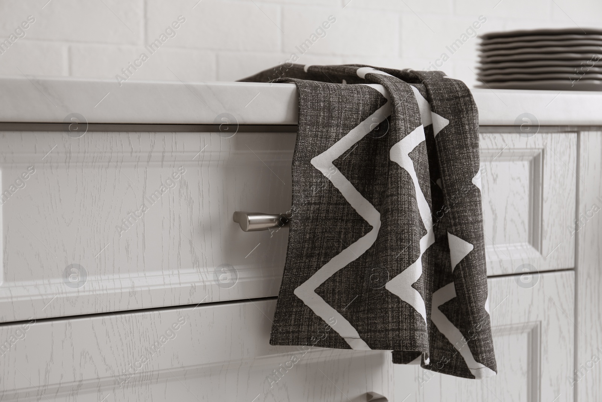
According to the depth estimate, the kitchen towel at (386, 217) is 802mm from the camera.
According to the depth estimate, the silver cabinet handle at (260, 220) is 803mm from the camera.
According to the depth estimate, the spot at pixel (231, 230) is 836mm from the camera.
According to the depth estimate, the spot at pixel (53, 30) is 1197mm from the camera.
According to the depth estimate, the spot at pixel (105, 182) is 787mm from the camera.
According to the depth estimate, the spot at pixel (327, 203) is 826mm from the camera.
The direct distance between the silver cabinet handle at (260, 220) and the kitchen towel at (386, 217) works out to 139mm.
